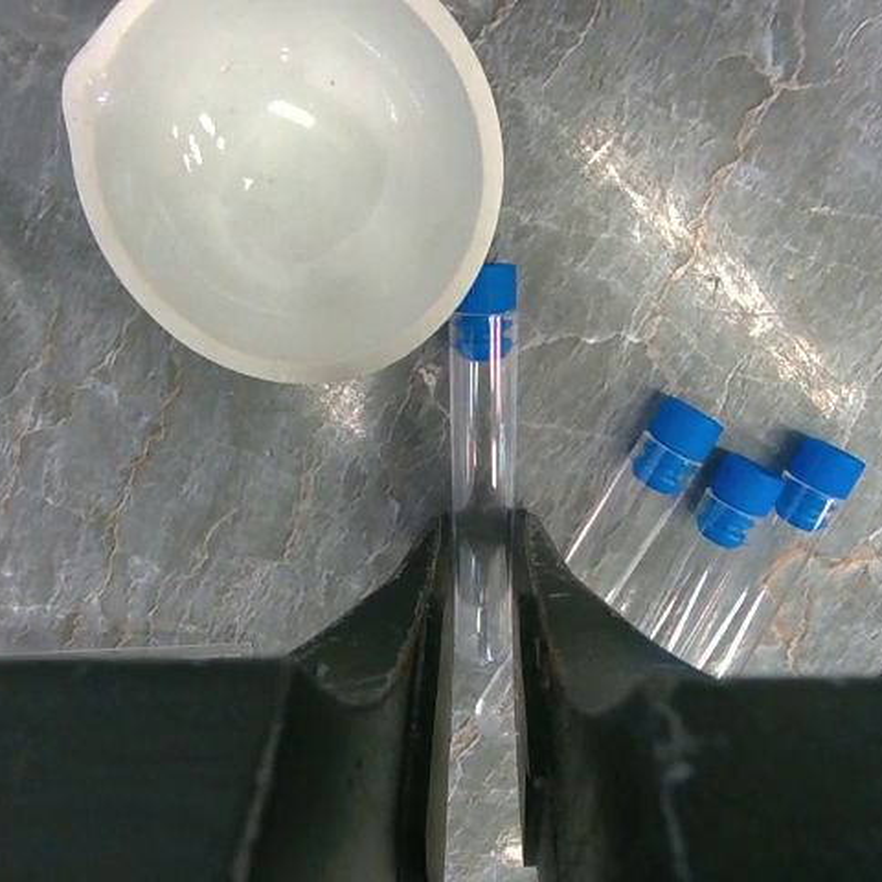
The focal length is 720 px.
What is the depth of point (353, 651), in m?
0.081
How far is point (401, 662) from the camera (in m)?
0.077
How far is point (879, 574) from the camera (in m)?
0.159
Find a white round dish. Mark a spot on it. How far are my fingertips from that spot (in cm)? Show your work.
Where the fingertips would meet: at (485, 534), depth ≈ 14.9 cm
White round dish: at (289, 160), depth ≈ 11.6 cm
Forward = object depth − fingertip depth = 11.6 − 14.9 = -3.3 cm
Right of the fingertips ≈ -3.1 cm
Down from the fingertips ≈ -6.5 cm
Straight-line distance = √(forward² + right² + down²) = √((-3.3)² + (-3.1)² + (-6.5)²) = 7.9 cm
